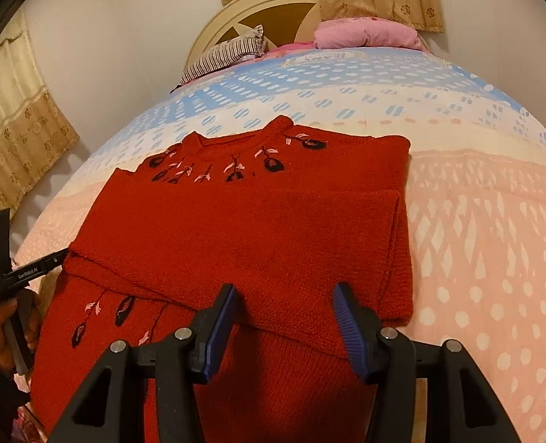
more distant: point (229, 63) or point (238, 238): Point (229, 63).
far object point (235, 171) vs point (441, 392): Point (235, 171).
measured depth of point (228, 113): 400 millimeters.
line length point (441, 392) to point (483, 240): 118 millimeters.
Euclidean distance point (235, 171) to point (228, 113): 227 millimeters.
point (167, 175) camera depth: 284 millimeters.
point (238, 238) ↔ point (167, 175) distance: 192 millimeters.
